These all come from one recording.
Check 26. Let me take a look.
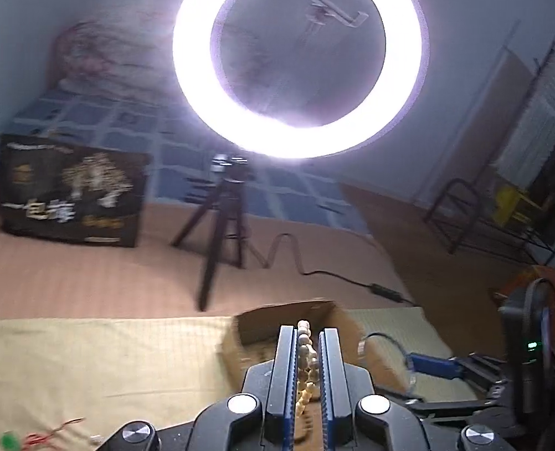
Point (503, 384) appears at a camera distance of 20.8 cm.
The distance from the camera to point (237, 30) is 97.8 cm.
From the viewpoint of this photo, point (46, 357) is 28.8 cm away.
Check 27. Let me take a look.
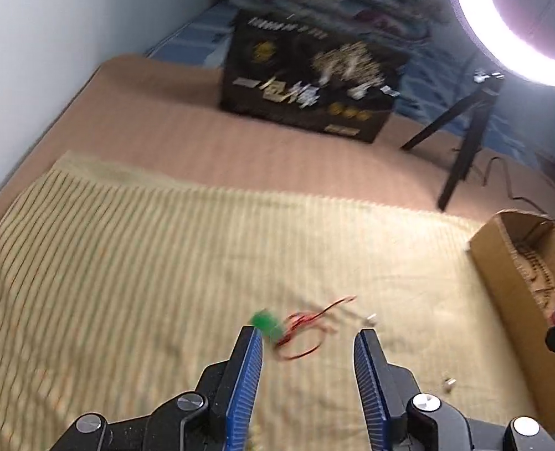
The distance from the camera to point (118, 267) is 26.3 cm.
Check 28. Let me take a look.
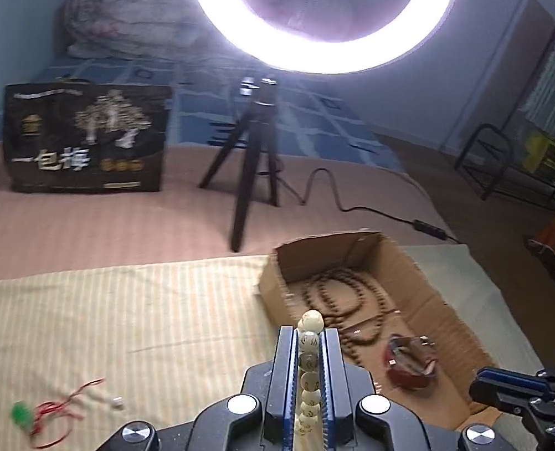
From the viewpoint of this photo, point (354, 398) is 8.1 cm away.
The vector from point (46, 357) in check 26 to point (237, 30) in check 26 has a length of 103.9 cm.
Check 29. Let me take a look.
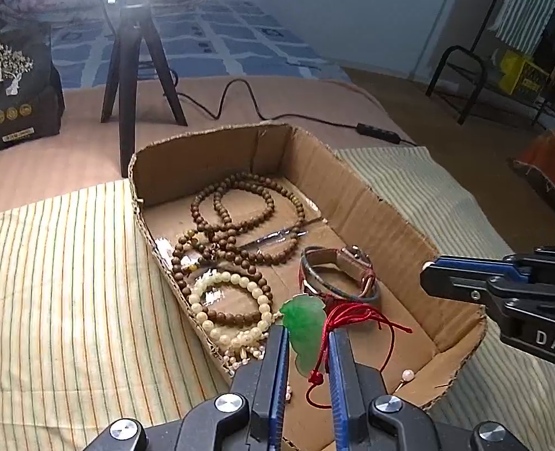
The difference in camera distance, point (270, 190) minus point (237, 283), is 8.4 cm.
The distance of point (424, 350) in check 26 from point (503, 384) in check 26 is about 33.1 cm.
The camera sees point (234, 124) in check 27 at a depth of 44.1 cm.
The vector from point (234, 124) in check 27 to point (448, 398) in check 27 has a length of 40.4 cm.
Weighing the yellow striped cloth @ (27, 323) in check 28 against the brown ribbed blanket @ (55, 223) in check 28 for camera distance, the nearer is the yellow striped cloth.
